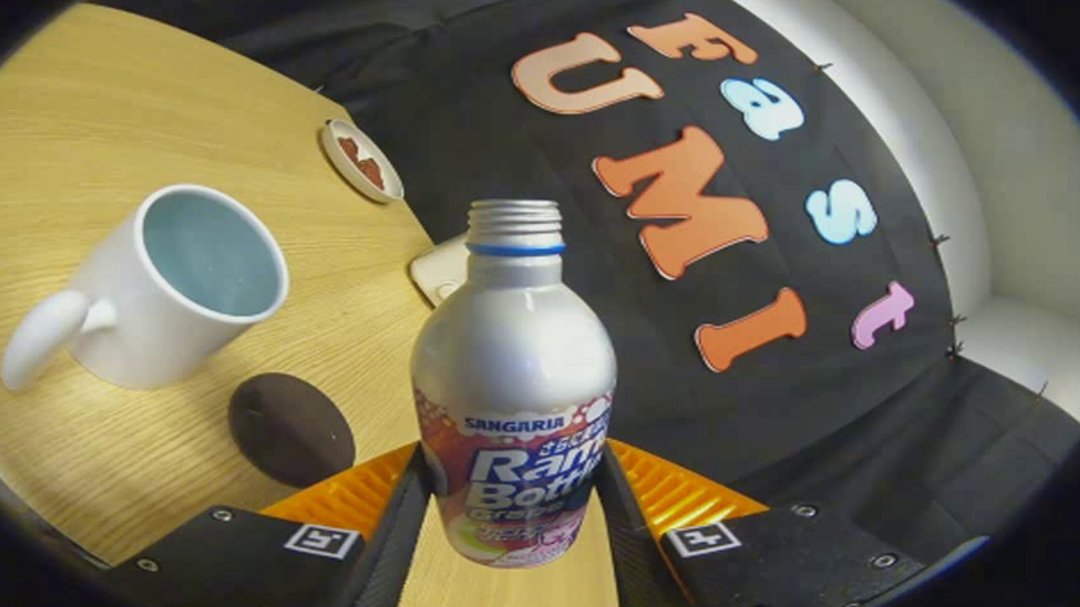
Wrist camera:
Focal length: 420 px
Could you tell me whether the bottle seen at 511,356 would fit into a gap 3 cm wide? No
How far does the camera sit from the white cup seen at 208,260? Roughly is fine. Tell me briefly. 19 cm or so.
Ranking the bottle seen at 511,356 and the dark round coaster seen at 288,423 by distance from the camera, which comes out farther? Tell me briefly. Farther: the dark round coaster
